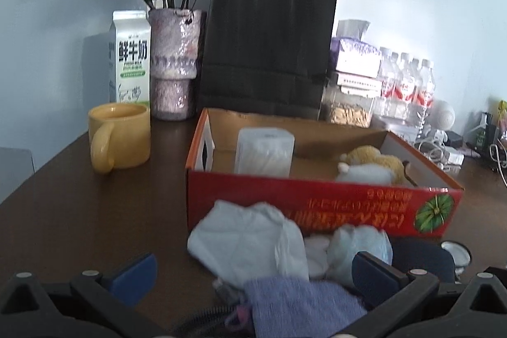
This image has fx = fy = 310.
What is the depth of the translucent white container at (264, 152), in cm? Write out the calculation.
True size ≈ 6.9 cm
Opposite edges: (235, 148), (292, 154)
Size in the image = √((292 - 235)² + (154 - 148)²) = 57 px
Distance = focal length · true size / size in the image = 310 · 6.9 / 57 = 37.5 cm
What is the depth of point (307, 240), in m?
0.301
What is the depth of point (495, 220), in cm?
40.6
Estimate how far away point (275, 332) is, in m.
0.173
